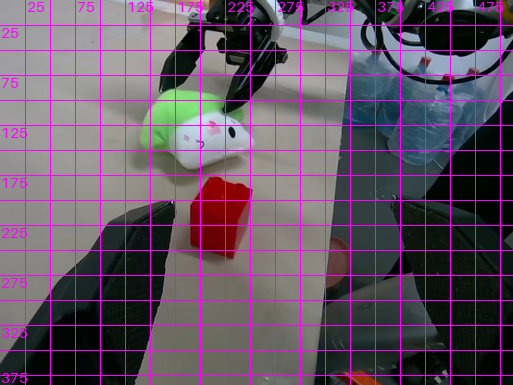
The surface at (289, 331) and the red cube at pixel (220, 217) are 3.0 in apart.
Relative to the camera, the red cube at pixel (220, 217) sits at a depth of 7.6 in.
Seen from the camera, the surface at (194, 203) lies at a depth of 7.7 in.
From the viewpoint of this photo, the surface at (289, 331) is 7.0 in away.
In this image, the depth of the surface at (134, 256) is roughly 2.8 in.
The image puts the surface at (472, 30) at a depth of 12.2 in.
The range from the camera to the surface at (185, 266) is 7.8 in.
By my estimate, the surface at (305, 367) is 6.4 in from the camera.
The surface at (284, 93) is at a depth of 16.6 in.
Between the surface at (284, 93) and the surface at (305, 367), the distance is 13.5 in.
